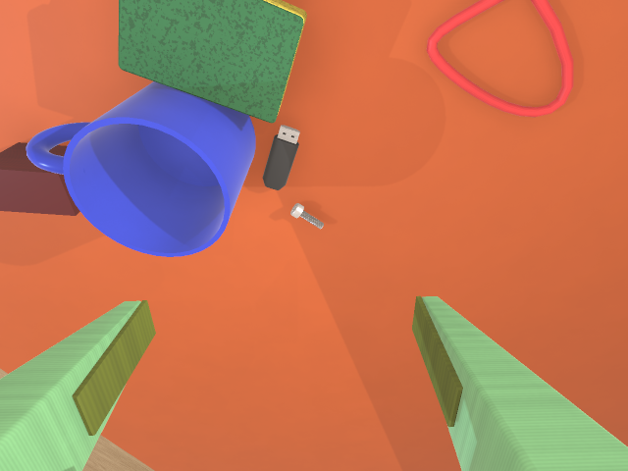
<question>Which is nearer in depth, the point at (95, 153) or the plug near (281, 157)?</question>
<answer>The point at (95, 153).</answer>
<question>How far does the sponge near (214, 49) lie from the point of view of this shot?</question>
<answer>Approx. 19 cm.</answer>
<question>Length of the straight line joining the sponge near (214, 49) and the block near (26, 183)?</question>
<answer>Approx. 16 cm.</answer>
